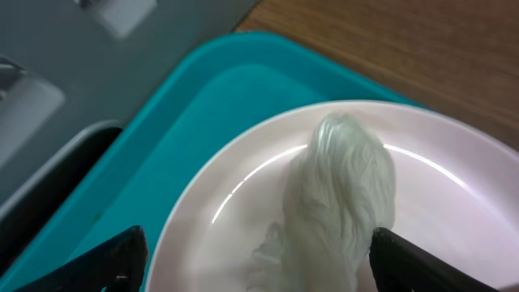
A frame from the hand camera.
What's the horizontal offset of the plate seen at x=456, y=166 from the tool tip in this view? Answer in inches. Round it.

right: 4

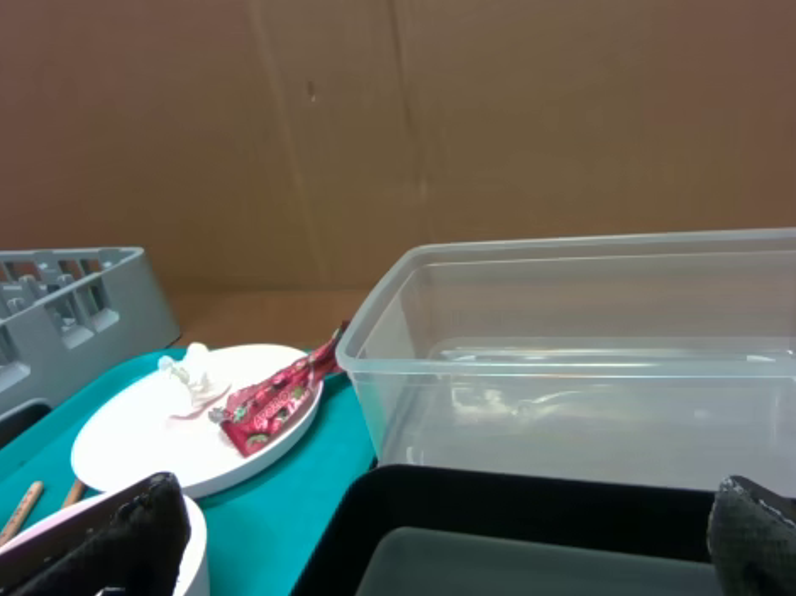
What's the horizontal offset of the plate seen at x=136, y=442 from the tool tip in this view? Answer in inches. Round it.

left: 10

